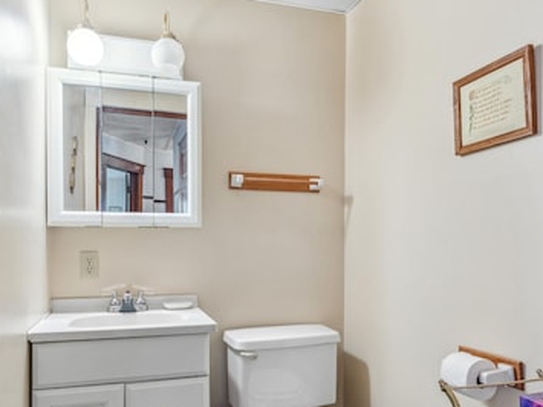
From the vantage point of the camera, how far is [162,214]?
2.12 m

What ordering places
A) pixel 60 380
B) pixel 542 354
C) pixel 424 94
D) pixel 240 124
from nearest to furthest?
pixel 542 354 → pixel 60 380 → pixel 424 94 → pixel 240 124

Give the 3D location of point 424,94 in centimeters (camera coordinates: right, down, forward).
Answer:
(60, -43, 188)

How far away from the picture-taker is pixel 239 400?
194 centimetres

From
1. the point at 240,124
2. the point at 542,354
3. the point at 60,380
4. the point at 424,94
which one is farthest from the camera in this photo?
the point at 240,124

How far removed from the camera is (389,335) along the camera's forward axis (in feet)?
6.57

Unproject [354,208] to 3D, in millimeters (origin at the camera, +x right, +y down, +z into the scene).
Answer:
(420, 33, 2357)

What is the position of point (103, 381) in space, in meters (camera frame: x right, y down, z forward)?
(-0.61, 0.65, 1.59)

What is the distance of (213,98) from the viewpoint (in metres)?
2.28

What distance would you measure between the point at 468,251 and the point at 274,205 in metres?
1.00

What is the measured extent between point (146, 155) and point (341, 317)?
4.23 feet

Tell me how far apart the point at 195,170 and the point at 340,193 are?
787 millimetres

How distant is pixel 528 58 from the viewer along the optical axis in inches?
55.3

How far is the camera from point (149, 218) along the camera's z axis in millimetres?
2095

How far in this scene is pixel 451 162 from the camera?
1714mm

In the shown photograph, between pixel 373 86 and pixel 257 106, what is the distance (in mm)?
570

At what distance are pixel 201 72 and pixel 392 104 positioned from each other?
3.01 feet

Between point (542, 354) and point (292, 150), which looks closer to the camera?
point (542, 354)

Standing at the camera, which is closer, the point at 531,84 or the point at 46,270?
the point at 531,84

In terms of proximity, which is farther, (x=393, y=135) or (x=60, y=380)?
(x=393, y=135)

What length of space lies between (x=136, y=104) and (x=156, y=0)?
51 centimetres

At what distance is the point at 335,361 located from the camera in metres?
2.10

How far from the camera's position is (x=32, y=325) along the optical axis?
162 cm
